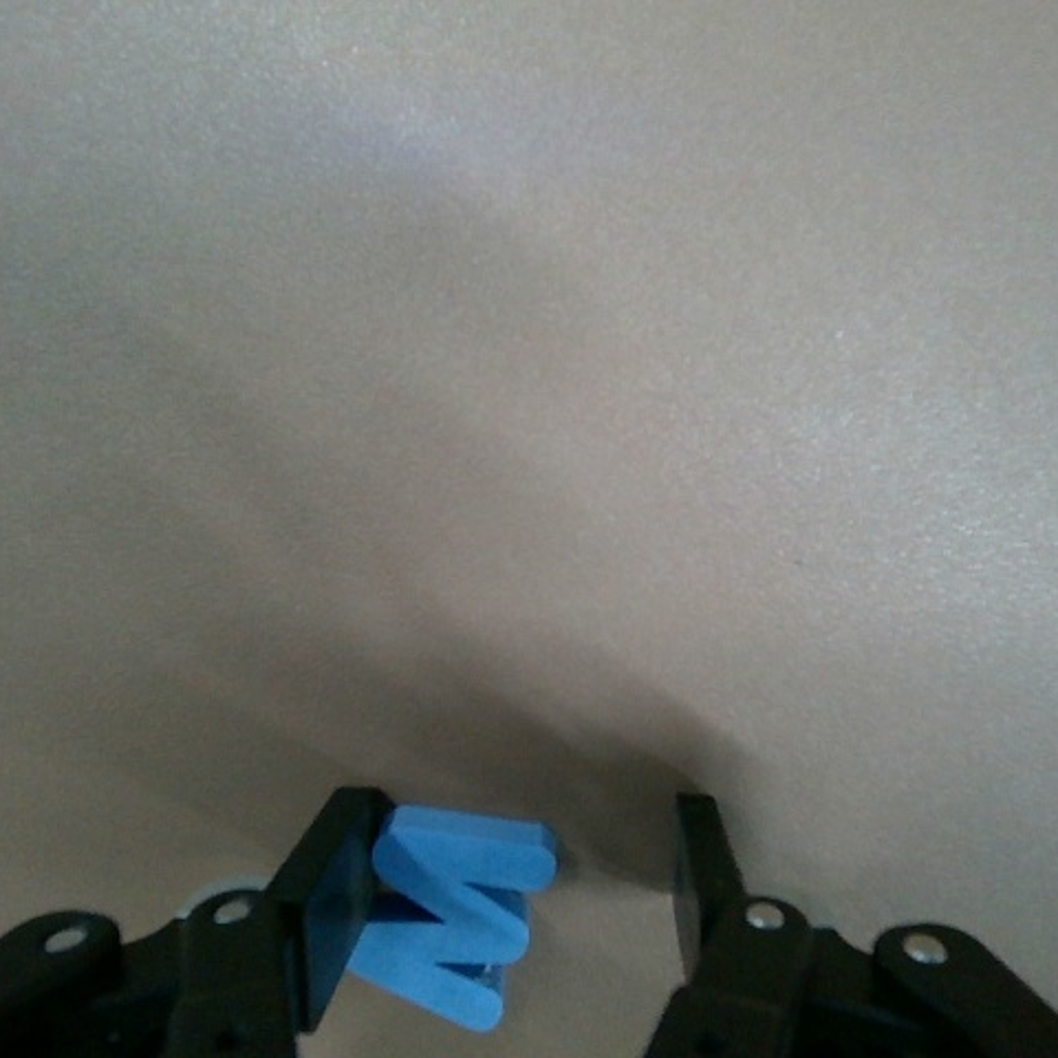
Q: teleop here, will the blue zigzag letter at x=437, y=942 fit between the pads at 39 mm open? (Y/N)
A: Y
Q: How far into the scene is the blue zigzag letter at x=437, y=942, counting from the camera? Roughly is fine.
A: approximately 0.15 m
